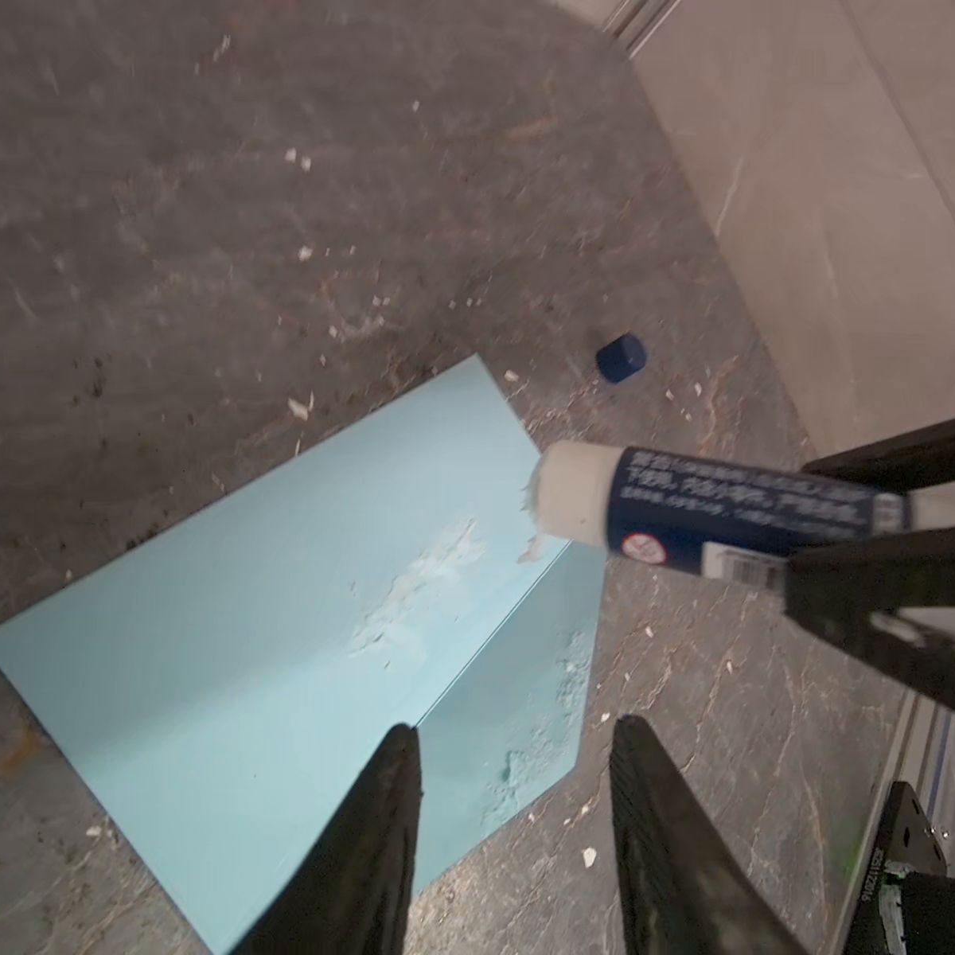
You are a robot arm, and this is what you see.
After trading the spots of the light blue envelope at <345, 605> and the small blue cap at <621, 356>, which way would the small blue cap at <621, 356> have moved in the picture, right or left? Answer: Left.
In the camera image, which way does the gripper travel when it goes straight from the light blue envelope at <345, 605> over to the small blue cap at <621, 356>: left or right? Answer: Right.
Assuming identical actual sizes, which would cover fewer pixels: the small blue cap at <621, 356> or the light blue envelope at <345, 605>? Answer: The small blue cap.
